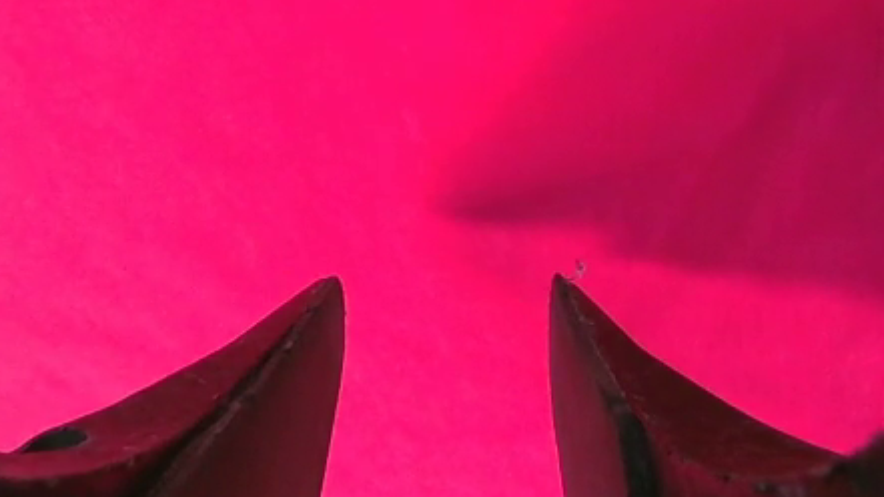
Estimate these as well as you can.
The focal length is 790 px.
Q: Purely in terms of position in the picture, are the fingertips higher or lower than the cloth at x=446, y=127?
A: Lower.
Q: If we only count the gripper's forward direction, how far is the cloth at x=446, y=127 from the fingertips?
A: 1.2 inches.
